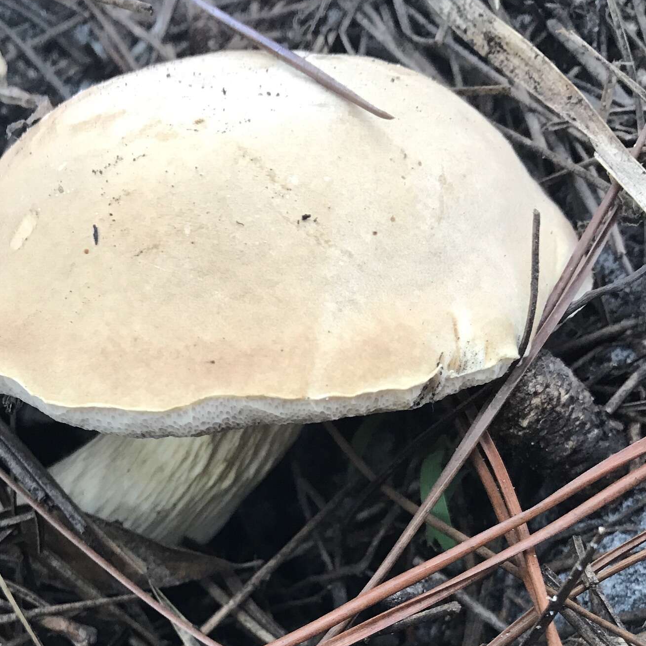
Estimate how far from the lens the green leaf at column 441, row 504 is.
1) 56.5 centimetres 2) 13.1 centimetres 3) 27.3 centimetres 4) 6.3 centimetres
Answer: 2)
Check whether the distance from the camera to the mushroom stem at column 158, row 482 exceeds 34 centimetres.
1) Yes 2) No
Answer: 2)
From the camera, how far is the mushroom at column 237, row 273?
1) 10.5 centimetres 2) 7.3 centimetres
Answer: 1)
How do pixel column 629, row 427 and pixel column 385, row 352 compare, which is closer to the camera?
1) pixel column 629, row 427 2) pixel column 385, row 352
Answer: 2)
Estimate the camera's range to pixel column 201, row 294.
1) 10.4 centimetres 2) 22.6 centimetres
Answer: 1)
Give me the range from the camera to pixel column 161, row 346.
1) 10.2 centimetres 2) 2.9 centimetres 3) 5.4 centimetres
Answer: 1)
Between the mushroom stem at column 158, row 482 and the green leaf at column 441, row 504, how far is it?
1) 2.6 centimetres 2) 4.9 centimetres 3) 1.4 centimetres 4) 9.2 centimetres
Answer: 2)
